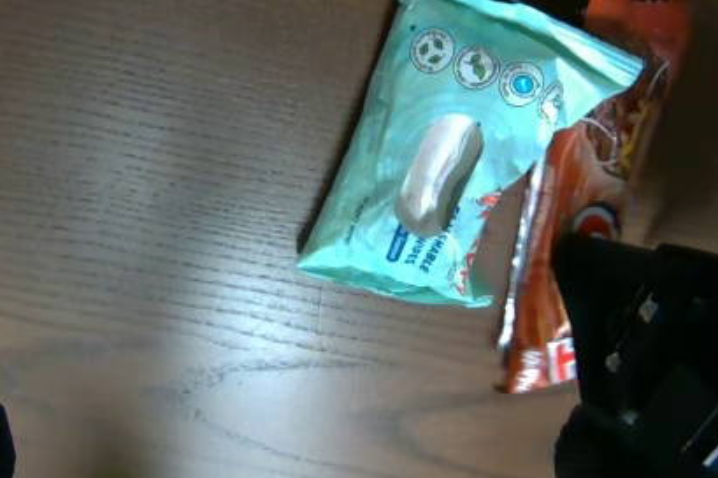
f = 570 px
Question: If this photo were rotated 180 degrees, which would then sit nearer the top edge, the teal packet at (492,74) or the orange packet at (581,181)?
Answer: The orange packet

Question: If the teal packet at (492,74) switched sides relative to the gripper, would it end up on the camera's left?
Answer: Yes

